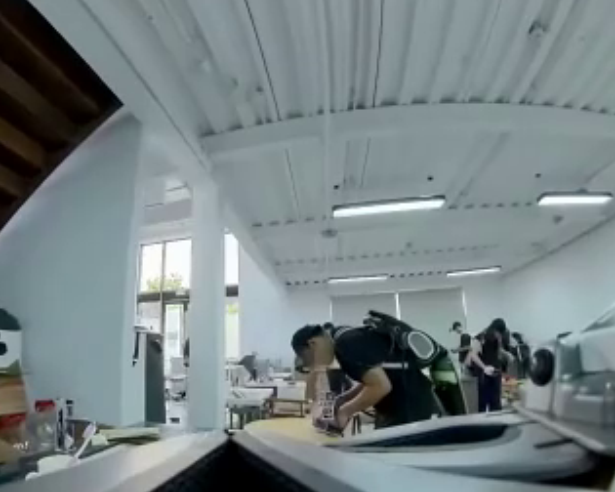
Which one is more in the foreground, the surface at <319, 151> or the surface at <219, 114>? the surface at <219, 114>
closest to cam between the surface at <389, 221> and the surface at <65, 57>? the surface at <65, 57>
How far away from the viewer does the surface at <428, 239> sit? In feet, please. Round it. about 15 ft
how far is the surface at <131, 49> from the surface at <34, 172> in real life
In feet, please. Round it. about 4 ft
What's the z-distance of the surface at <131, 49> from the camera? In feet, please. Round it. about 4 ft
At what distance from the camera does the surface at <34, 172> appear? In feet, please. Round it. about 5 ft
